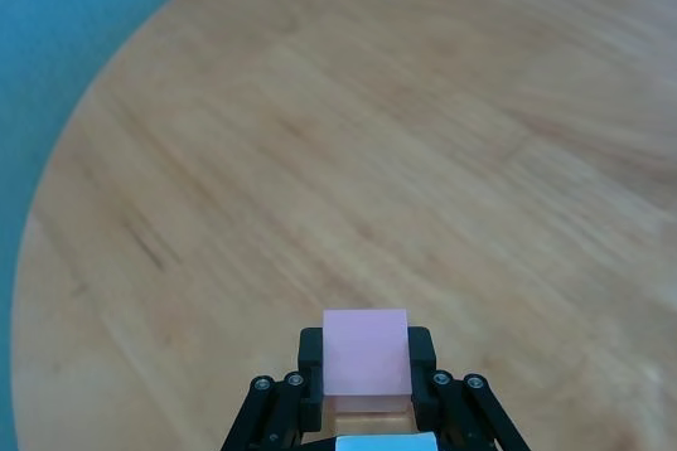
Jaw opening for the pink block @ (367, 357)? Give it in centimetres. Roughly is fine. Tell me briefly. Somewhere near 3cm.
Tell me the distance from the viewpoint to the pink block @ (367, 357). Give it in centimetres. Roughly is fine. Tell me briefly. Roughly 17cm from the viewpoint.
